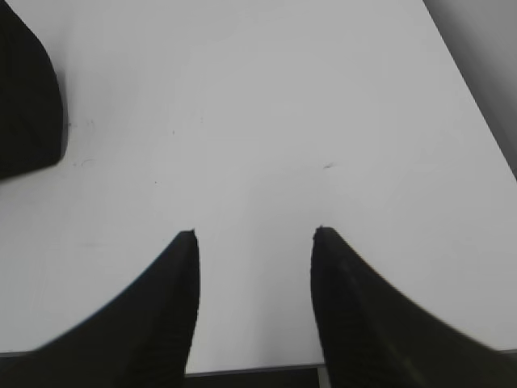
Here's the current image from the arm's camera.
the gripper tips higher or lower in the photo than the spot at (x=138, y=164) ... lower
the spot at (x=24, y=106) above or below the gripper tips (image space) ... above
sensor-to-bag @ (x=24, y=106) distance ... 36.2 cm
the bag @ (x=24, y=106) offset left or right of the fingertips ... 20.5 cm left
